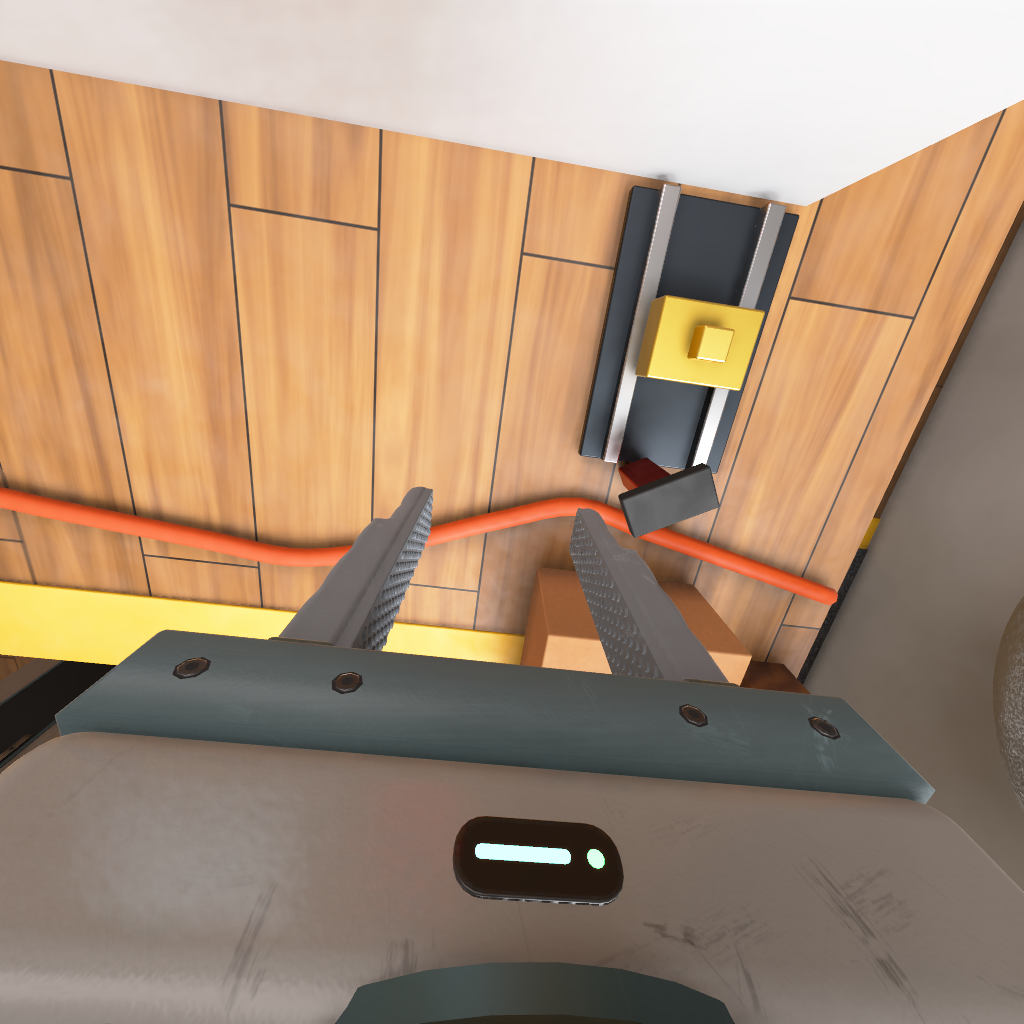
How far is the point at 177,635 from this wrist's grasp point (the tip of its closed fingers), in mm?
147

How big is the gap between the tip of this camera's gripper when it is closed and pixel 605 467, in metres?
0.24

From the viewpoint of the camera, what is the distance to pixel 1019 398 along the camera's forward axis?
95.5 cm

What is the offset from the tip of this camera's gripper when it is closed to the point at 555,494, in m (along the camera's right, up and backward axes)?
(0.049, 0.022, -0.222)

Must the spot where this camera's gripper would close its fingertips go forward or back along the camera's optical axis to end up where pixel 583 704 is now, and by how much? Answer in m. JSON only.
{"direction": "back", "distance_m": 0.138}

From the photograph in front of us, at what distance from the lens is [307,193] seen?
13.21 inches

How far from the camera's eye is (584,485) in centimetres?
42.7

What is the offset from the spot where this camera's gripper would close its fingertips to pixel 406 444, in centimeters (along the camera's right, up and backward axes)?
(-9.9, 7.0, -20.1)

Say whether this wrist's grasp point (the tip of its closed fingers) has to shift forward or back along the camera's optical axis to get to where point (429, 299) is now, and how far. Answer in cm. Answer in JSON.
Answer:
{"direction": "forward", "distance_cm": 15.6}

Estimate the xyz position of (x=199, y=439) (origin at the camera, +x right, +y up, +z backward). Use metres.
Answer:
(-0.302, 0.070, -0.403)

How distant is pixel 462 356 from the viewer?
381 millimetres

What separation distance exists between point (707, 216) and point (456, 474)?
12.02 inches

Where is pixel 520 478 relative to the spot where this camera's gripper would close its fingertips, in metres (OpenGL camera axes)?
(0.013, 0.038, -0.215)

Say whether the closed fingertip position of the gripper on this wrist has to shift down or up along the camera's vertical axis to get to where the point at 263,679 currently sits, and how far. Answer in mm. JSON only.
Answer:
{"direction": "down", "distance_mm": 22}

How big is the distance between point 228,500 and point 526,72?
0.42 meters

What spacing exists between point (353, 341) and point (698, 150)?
30.1cm

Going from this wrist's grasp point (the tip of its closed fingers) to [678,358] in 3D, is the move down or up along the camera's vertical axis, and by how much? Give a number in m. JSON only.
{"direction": "up", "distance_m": 0.125}

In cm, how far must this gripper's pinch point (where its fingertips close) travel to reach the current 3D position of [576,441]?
22.6

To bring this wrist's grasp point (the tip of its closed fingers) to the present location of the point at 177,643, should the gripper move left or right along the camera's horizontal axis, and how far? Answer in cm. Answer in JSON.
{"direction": "left", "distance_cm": 5.2}

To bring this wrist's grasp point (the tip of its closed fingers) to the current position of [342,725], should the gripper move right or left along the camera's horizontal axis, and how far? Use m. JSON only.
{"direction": "left", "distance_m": 0.020}
